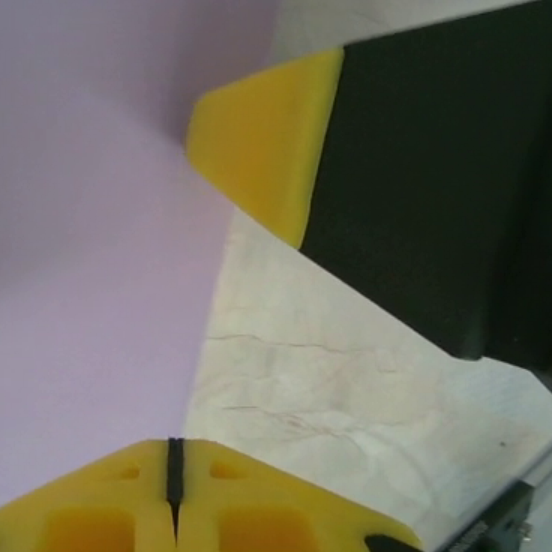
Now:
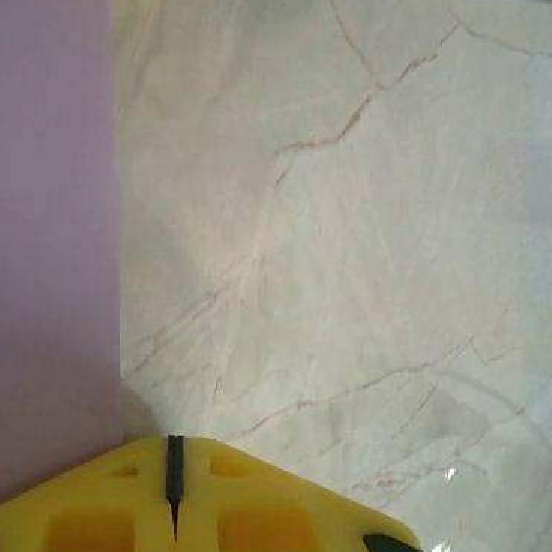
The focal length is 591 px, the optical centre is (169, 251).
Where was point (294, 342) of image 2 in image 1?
[257, 294]
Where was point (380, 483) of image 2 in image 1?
[289, 421]
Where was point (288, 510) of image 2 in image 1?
on the gripper
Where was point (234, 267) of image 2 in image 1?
[235, 233]
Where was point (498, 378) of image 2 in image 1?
[388, 388]
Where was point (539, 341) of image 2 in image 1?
[424, 374]
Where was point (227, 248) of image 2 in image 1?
[234, 220]
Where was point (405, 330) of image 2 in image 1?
[328, 319]
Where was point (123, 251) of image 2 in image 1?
[183, 201]
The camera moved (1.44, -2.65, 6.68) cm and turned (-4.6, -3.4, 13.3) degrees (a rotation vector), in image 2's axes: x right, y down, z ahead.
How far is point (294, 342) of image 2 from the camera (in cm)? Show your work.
Same point in image 1: (257, 294)
Lens distortion: small
With the camera's turn undone = (257, 294) rotated by (4.6, 3.4, -13.3) degrees = (295, 221)
Parallax in y = 221 - 342 = -121 px
Pixels from centre = 221 - 251 = -30 px
Depth = (focal length * move down - pixels from centre * move ahead) / parallax = (591 * (-2.65) - (-30) * 6.68) / (-121) = (-1566.15 - (-200.4)) / (-121) = -1365.75 / (-121) = 11.3 cm
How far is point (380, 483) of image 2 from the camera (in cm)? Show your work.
Same point in image 1: (289, 421)
Lens distortion: small
With the camera's turn undone = (289, 421) rotated by (4.6, 3.4, -13.3) degrees = (354, 337)
Parallax in y = 337 - 483 = -146 px
Pixels from centre = 337 - 251 = 86 px
Depth = (focal length * move down - pixels from centre * move ahead) / parallax = (591 * (-2.65) - 86 * 6.68) / (-146) = (-1566.15 - 574.48) / (-146) = -2140.63 / (-146) = 14.7 cm
